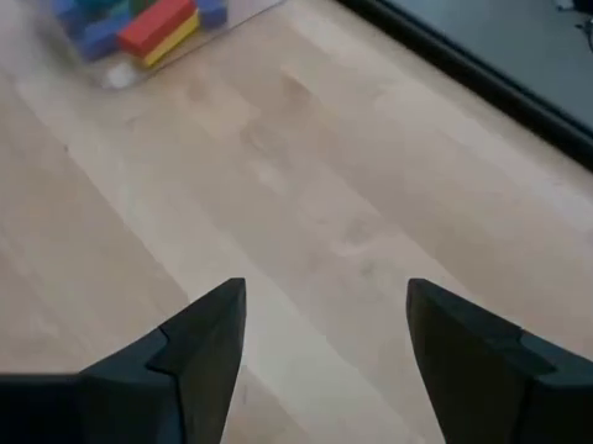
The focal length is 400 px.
> What planar nudge makes the fingers point straight at the blue block at pixel (95, 42)? No need to be exact.
left: 0.18 m / up: 0.08 m
> The blue block at pixel (95, 42) — how far ahead of the fingertips along the approach axis? No need to be exact.
0.28 m
